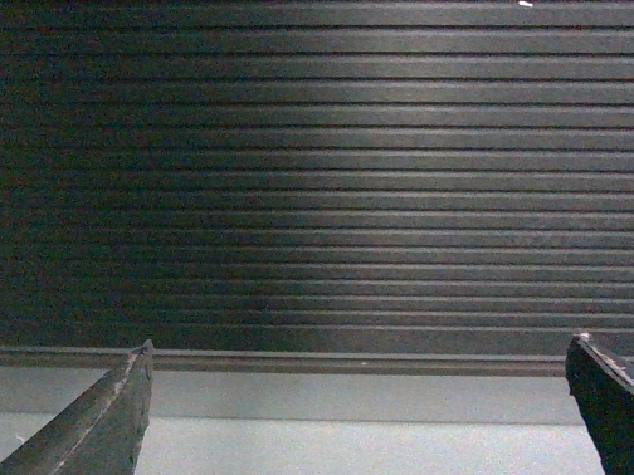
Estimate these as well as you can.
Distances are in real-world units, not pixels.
The spot at (x=492, y=86) and the spot at (x=594, y=241) sit about 219 millimeters from each other.
In camera coordinates, the spot at (x=110, y=97) has a depth of 484 millimeters.
The spot at (x=179, y=43) appears at a camera distance of 459 millimeters.
The spot at (x=594, y=241) appears at a camera distance of 556 millimeters.
